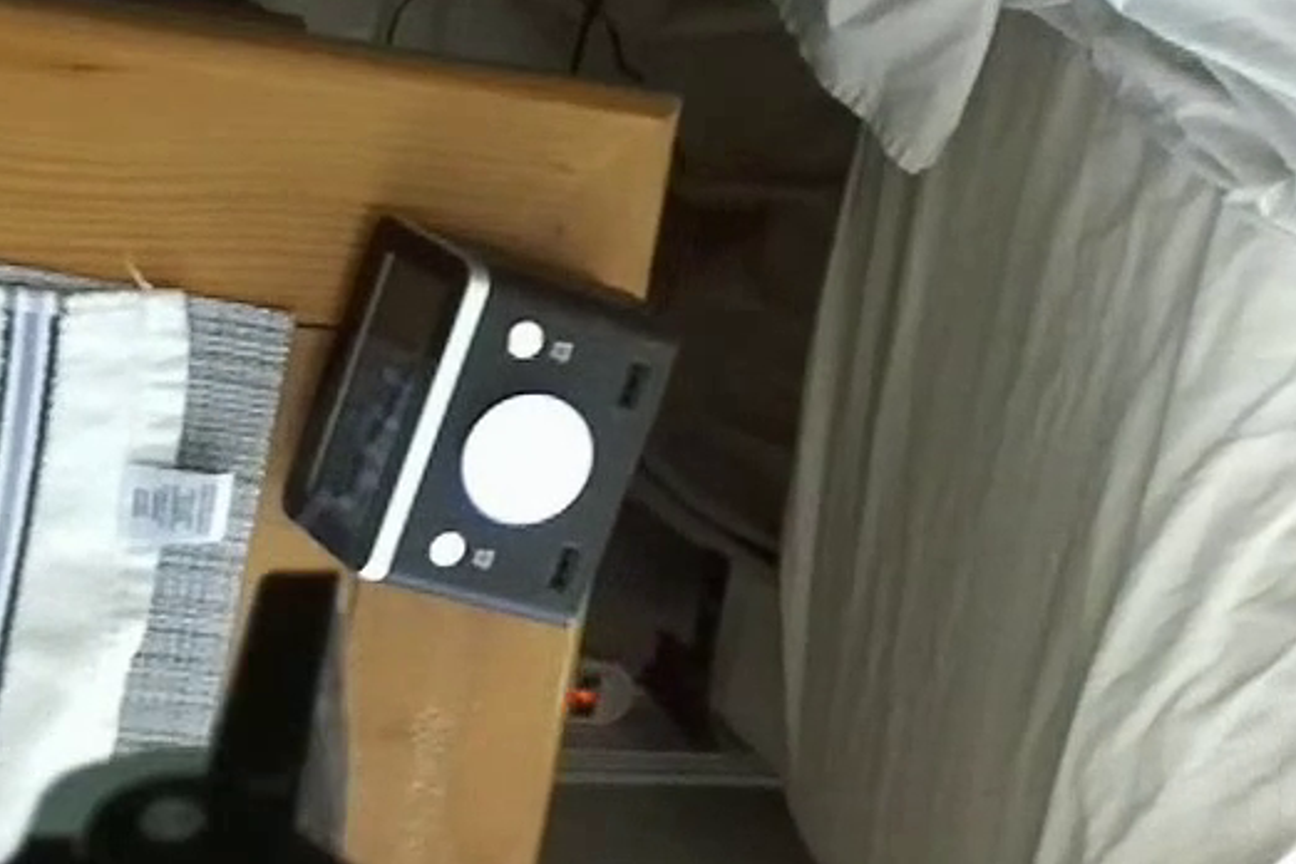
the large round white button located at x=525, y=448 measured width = 0.040m
